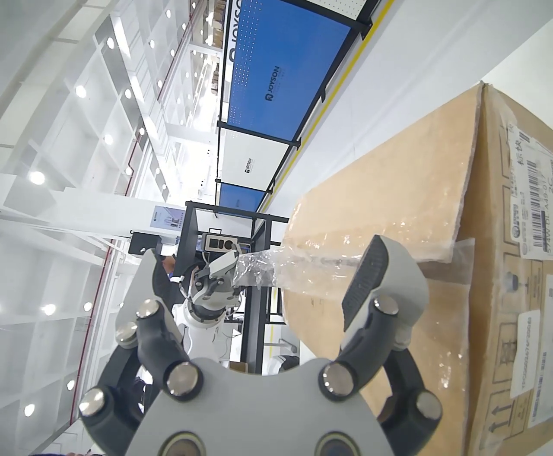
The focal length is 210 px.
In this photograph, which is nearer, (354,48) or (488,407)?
(488,407)

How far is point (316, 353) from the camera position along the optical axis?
0.858 ft

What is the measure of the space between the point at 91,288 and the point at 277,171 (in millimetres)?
4363

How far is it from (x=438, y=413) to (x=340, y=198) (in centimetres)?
21.7

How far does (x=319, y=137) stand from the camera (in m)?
2.18

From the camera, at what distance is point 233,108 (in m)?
2.33

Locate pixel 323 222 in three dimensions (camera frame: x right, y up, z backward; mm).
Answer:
(69, 8, -280)

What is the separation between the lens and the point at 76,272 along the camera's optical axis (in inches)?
146.61

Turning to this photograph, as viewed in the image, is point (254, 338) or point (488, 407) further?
point (254, 338)

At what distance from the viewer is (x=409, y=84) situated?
3.620 ft

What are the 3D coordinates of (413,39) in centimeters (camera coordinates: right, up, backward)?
(83.9, 113.0, -111.1)

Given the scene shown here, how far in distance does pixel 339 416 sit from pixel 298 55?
2.42m

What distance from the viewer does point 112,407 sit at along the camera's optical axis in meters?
0.06

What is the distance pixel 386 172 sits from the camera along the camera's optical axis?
18.2cm

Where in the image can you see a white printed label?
(531, 194)

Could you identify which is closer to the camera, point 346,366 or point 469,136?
point 346,366

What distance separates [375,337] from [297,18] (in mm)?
2303

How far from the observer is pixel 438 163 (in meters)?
0.13
